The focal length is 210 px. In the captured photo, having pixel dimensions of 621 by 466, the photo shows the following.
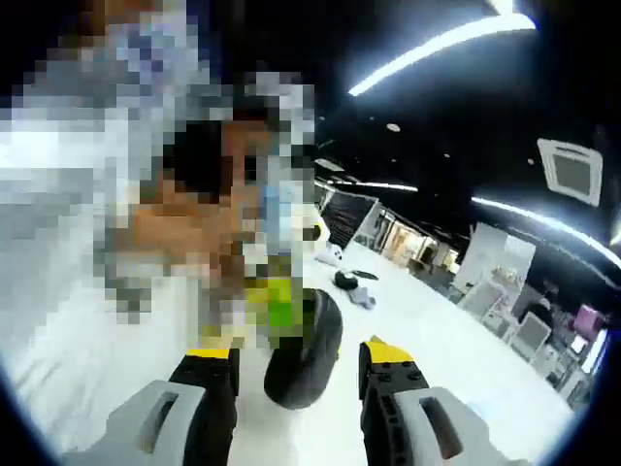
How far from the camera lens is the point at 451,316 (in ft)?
1.941

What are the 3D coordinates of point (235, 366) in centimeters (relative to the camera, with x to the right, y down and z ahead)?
(-3.2, 5.8, 8.3)

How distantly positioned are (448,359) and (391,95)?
2829 mm

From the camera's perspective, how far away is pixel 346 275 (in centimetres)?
47.5

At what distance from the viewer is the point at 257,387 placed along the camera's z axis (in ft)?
0.457

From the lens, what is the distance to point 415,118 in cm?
210.9

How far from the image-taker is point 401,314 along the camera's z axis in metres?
0.445

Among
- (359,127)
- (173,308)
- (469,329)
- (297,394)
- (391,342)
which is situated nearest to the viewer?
(297,394)

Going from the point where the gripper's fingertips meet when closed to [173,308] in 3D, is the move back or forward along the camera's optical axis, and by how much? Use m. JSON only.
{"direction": "forward", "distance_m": 0.054}

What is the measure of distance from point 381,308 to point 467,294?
1205mm

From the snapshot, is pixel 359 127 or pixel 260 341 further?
pixel 359 127

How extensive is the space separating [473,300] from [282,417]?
1.645 meters

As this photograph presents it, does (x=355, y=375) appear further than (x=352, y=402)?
Yes

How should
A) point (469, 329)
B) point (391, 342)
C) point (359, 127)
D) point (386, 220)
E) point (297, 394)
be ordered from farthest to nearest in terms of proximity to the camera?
1. point (386, 220)
2. point (359, 127)
3. point (469, 329)
4. point (391, 342)
5. point (297, 394)

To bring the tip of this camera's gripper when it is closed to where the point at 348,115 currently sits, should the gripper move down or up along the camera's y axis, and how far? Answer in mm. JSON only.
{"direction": "up", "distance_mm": 2210}

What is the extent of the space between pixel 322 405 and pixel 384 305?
1.219 feet

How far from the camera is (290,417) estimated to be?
0.119 metres

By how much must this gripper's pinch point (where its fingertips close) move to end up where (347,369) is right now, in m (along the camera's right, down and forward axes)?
(0.041, 0.088, 0.074)

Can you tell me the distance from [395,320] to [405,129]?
316.2 cm

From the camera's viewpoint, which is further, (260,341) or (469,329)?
(469,329)

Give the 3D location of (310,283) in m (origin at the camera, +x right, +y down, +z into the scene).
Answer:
(0.018, 0.080, 0.424)

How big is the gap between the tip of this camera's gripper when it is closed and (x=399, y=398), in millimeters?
81

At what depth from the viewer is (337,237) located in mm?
764

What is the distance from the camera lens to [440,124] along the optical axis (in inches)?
75.27

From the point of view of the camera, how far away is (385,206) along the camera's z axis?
489.2 cm

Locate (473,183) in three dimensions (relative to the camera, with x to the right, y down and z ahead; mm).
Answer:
(3069, -1110, 2609)

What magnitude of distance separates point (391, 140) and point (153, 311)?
378.3cm
